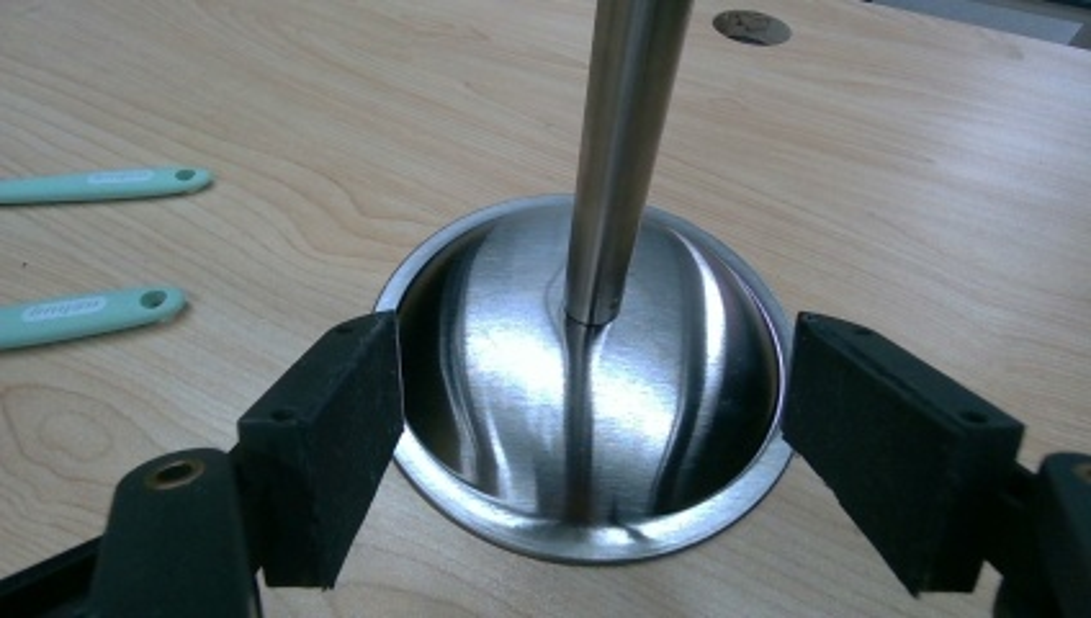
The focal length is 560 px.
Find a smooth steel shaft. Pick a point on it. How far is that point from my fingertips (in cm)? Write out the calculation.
Where the fingertips would meet: at (588, 351), depth ≈ 11.2 cm
Smooth steel shaft: at (616, 184), depth ≈ 13.2 cm
Ahead = object depth - fingertip depth = 13.2 - 11.2 = 2.0 cm
Right of the fingertips ≈ 0.8 cm
Down from the fingertips ≈ -3.8 cm
Total distance = sqrt(ahead^2 + right^2 + down^2) = sqrt(2.0^2 + 0.8^2 + (-3.8)^2) = 4.4 cm
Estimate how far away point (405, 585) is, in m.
0.142
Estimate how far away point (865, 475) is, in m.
0.081
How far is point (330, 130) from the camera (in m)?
0.265
